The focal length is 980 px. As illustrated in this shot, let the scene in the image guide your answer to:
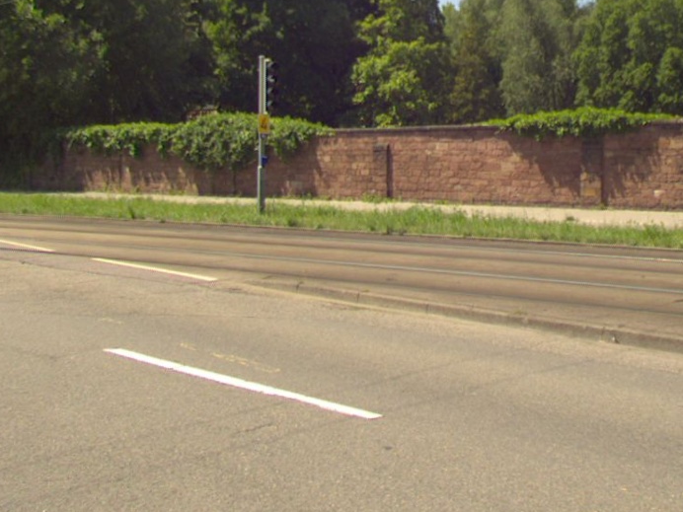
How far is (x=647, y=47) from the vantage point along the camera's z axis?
66805mm

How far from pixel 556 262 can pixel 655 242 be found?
230 cm

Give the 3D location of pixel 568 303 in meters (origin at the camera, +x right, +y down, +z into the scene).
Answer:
(2.27, 0.46, 9.83)

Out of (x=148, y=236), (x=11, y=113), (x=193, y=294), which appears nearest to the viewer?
(x=193, y=294)

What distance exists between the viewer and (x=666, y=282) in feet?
37.7

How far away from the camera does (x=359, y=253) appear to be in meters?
15.7

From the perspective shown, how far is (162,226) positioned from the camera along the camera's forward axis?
72.5 ft

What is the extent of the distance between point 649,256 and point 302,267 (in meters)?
5.21

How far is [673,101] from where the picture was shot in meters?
65.3

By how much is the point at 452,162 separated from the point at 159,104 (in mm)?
27617

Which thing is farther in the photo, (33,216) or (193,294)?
(33,216)

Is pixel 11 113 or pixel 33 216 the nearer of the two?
pixel 33 216

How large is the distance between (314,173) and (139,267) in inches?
625

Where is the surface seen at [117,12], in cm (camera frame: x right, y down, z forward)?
(-927, -984, 4087)

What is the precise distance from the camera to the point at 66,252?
16.5 meters

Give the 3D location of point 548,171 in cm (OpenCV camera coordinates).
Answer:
(498, -197, 2336)

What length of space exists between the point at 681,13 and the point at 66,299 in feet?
212

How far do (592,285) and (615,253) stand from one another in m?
3.98

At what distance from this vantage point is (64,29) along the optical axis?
40.7m

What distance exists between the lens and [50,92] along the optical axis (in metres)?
39.6

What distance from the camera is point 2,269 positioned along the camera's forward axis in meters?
14.0

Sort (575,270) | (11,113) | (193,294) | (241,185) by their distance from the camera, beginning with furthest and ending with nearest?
(11,113) > (241,185) > (575,270) > (193,294)

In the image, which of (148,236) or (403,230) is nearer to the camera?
(403,230)
